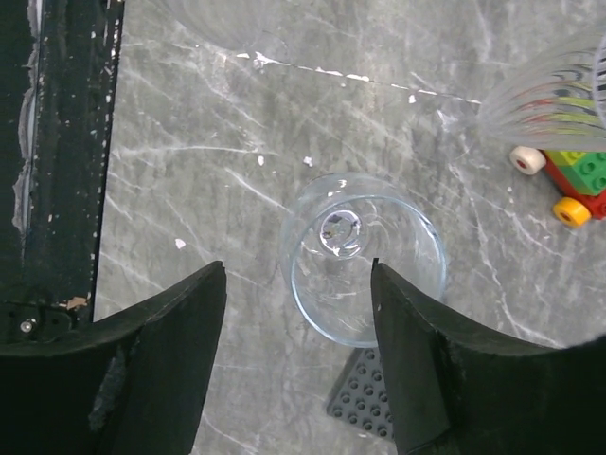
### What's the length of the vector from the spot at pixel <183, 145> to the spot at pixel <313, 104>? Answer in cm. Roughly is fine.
12 cm

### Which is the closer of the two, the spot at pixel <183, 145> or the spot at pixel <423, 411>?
The spot at pixel <423, 411>

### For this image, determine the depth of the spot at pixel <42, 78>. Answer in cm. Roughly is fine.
31 cm

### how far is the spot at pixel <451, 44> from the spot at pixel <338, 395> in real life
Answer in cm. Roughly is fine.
33 cm

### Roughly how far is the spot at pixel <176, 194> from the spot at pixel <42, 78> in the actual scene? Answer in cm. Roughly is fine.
15 cm

